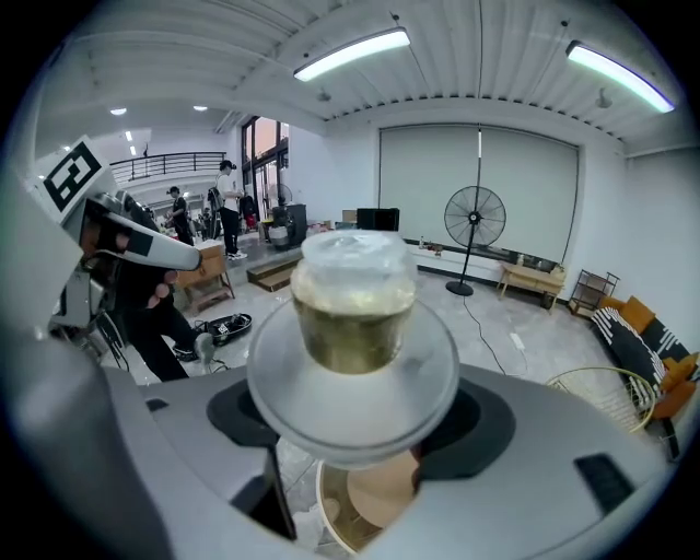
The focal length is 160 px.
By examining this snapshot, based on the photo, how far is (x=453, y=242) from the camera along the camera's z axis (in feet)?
8.640

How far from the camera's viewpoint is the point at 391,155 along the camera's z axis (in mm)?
2655

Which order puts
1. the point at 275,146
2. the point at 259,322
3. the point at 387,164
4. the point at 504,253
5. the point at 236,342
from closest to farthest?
the point at 236,342
the point at 259,322
the point at 504,253
the point at 387,164
the point at 275,146

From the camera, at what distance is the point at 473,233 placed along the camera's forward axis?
1.866 meters

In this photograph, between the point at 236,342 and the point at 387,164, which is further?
the point at 387,164

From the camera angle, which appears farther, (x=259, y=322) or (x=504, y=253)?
(x=504, y=253)

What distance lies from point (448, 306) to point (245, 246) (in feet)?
13.643

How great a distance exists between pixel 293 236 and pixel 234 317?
2.178m

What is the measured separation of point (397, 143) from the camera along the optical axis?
250.4cm

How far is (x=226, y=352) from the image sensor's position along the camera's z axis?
118.0 centimetres

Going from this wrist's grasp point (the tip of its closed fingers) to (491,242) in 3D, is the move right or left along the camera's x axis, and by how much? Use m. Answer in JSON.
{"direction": "right", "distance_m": 1.788}

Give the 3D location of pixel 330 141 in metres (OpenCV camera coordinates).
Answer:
(-0.490, -2.907, 2.924)

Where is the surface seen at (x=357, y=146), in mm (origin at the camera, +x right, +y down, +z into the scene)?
(62, -2555, 2705)

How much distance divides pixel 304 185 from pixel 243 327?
142.12 inches

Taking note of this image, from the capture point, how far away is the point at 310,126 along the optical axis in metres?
2.521

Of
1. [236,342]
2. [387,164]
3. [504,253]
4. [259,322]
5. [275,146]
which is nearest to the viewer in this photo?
[236,342]

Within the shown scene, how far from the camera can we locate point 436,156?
2.269 metres

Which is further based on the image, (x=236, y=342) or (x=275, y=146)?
(x=275, y=146)

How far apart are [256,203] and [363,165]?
4.784m

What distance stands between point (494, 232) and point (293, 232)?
10.752 feet

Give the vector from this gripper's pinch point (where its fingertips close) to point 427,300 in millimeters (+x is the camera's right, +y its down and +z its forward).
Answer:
(939, 230, 1893)

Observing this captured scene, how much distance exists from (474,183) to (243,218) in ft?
23.342

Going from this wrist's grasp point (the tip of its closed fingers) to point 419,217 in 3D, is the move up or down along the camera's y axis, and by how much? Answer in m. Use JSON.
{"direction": "up", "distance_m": 1.165}

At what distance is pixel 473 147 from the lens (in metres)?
1.900

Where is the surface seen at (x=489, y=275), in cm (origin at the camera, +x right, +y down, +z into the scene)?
(224.7, -4.9, 229.9)

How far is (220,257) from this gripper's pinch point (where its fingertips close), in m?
2.307

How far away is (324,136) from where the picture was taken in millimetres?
2939
